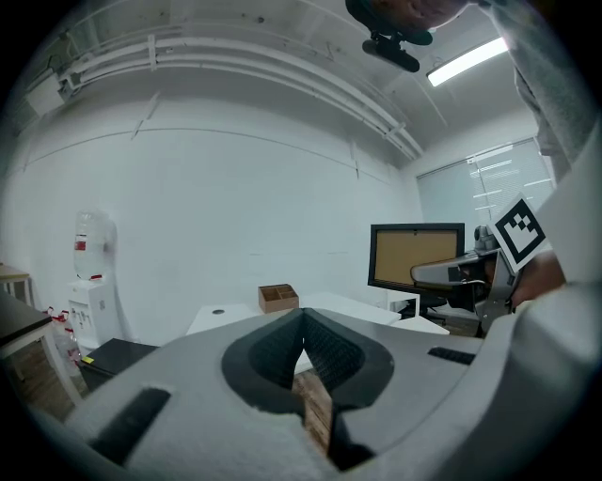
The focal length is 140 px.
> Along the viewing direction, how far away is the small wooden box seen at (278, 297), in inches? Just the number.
30.0
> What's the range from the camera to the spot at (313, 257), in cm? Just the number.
130.8
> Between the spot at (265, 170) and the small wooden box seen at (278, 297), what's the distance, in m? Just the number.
1.063
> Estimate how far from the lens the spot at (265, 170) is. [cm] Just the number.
119.3
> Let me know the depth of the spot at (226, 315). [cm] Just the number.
62.9
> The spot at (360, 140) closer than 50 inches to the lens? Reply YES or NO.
NO.
